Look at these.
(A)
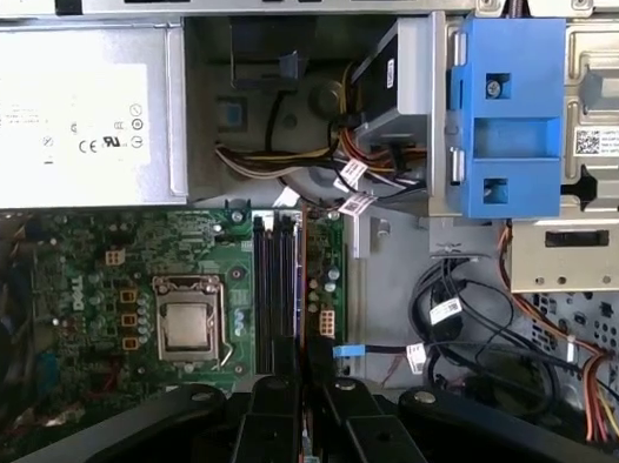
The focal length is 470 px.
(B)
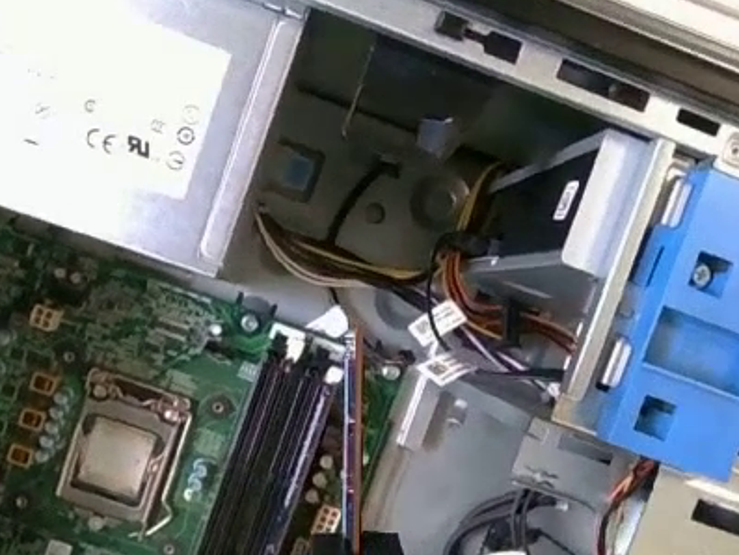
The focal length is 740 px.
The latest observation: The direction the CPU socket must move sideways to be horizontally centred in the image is right.
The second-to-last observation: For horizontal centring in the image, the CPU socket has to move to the right.
